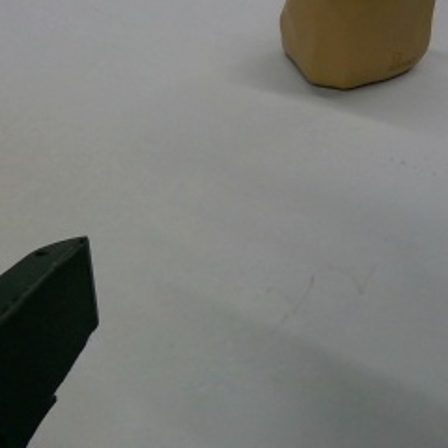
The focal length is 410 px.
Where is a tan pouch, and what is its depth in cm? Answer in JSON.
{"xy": [355, 42], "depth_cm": 20.2}
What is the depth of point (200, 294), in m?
0.15
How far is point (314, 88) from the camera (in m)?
0.23
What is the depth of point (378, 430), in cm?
12.2
